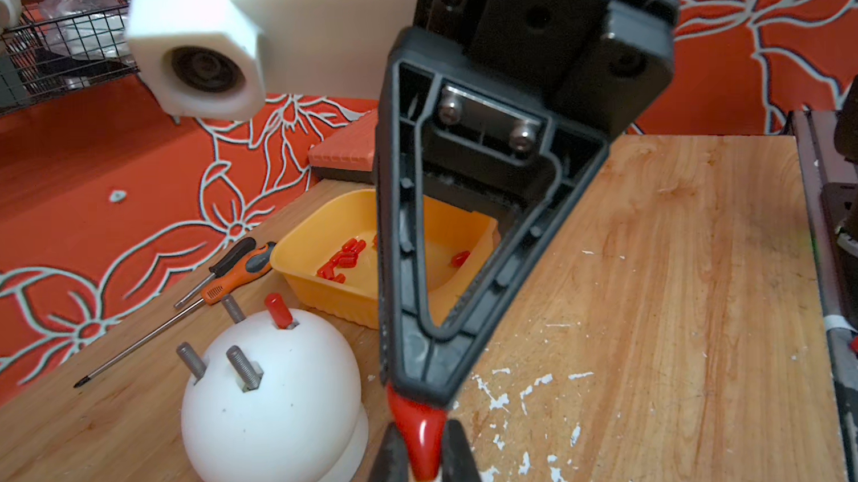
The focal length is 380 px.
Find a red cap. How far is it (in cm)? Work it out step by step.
Pixel: (422, 420)
Edge pixels: (402, 435), (446, 420)
Span in the image = √((446 − 402)² + (435 − 420)²) = 46 px
Physical span ≈ 1.1 cm
Depth = focal length × physical span / span in the image = 380 × 1.1 / 46 = 9.1 cm
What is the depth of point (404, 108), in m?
0.106
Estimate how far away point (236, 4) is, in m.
0.102
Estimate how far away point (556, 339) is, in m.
0.335
